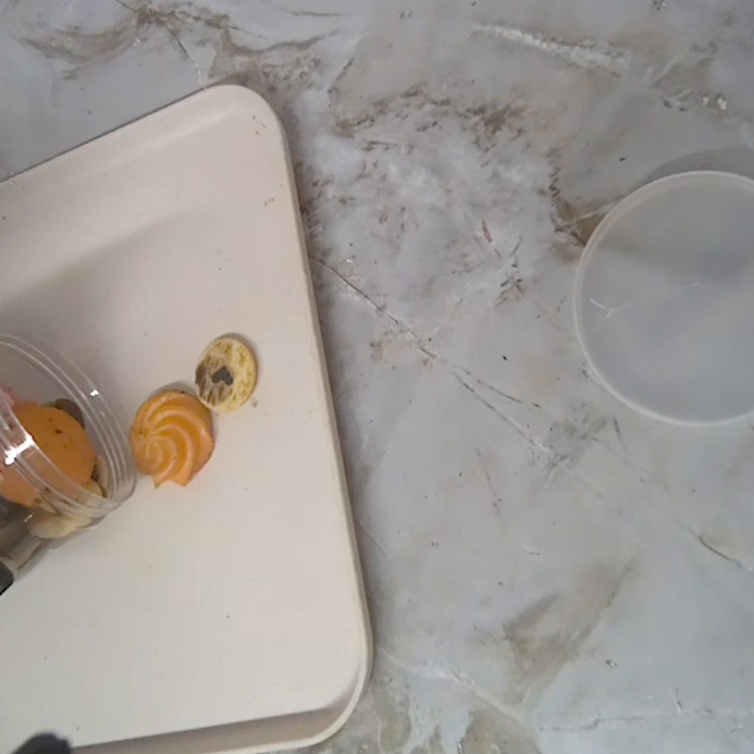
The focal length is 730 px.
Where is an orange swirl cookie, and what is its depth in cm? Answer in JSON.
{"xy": [172, 424], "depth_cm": 32.4}
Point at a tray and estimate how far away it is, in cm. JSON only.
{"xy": [178, 642], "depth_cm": 32.1}
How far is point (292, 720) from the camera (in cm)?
29.8
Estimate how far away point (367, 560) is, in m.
0.297
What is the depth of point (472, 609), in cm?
28.1
